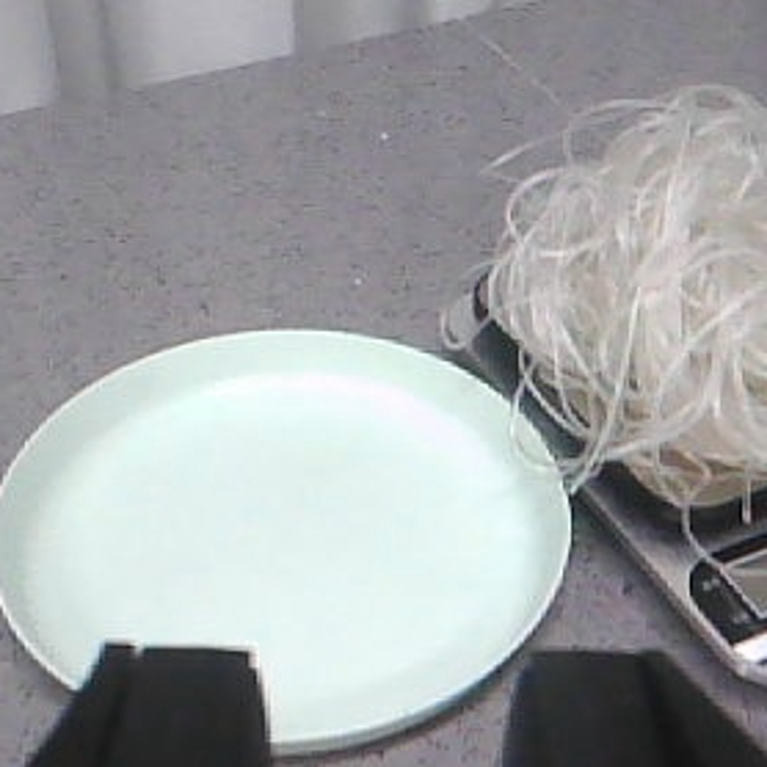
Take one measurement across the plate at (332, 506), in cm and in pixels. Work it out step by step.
Actual size ≈ 18.0 cm
Edges: (23, 448), (541, 611)
Size in pixels = √((541 − 23)² + (611 − 448)²) = 543 px
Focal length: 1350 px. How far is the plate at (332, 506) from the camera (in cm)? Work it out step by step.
Distance from the camera = focal length × actual size / size in pixels = 1350 × 18.0 / 543 = 44.8 cm
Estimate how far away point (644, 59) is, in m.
0.724
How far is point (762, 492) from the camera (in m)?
0.428
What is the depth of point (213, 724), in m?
0.100
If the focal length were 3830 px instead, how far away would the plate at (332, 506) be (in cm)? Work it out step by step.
Distance from the camera = focal length × actual size / size in pixels = 3830 × 18.0 / 543 = 127.0 cm
